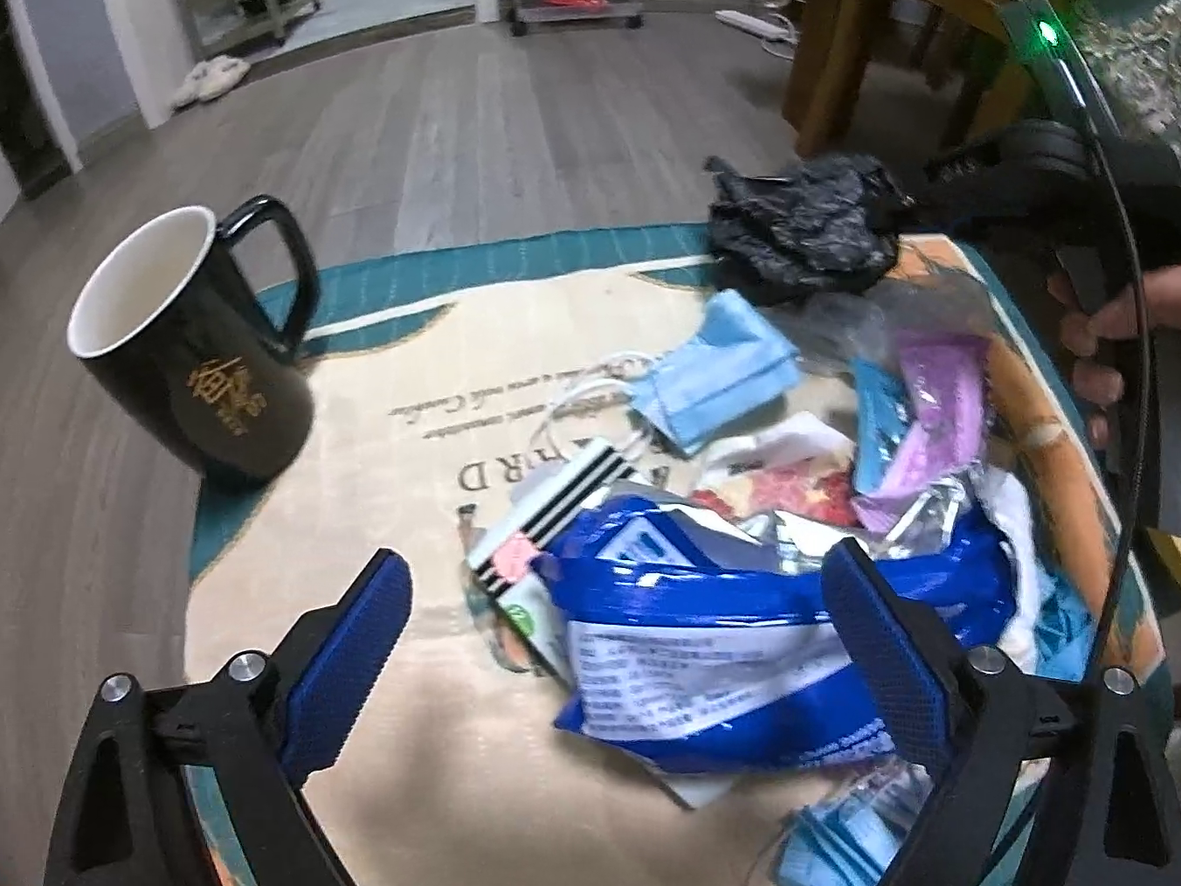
### To move the black mug toward the frame edge it is already nearest, should the wrist yaw right or left?
Right.

### Suppose a robot labels objects in order along a horizontal pass, and the black mug gets a later label than the blue face mask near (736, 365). Did it start at the right or left?
Right.

### Which side of the frame should the arm head for if it wants to touch the black plastic bag near (818, 227): left or right?
Right.

### Does reaching the blue face mask with the camera take a longer move than reaching the black mug?
Yes.

### Which of the black mug or the blue face mask could a straight wire from the camera reach only using the longer length?
The blue face mask.

### Which side of the black plastic bag near (818, 227) would you tap to send it toward the middle of the picture, left or right?
Right.

